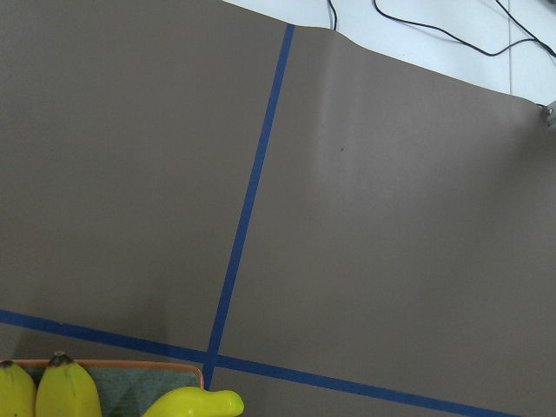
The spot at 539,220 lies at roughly 49.2 cm from the camera.
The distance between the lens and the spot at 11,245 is 35.7 cm.
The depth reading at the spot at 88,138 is 40.1 cm.
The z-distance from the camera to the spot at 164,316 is 36.8 cm.
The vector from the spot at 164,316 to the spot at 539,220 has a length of 44.9 cm.
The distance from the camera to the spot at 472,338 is 42.7 cm.
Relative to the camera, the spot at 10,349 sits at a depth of 33.3 cm.
